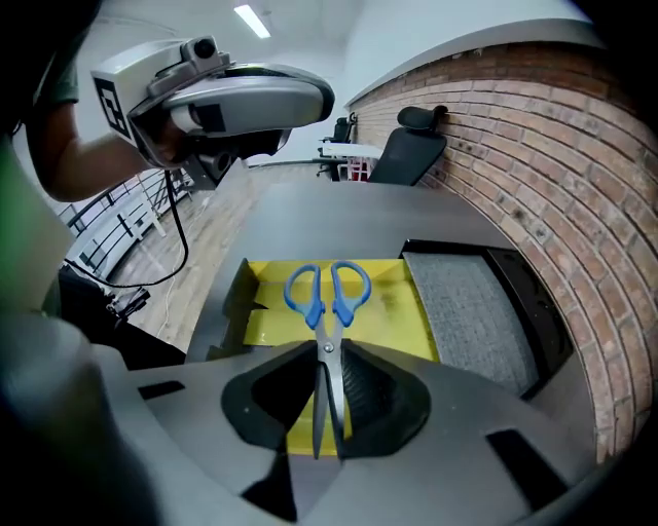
distance from point (297, 322) to the blue-handled scissors at (348, 307) is roughly 9.1 centimeters
The real-world distance between the open yellow box at (396, 324) and the black office chair at (411, 144) is approximately 89.5 centimeters.
From where the picture was taken, the open yellow box at (396, 324) is about 17.9 centimeters away.
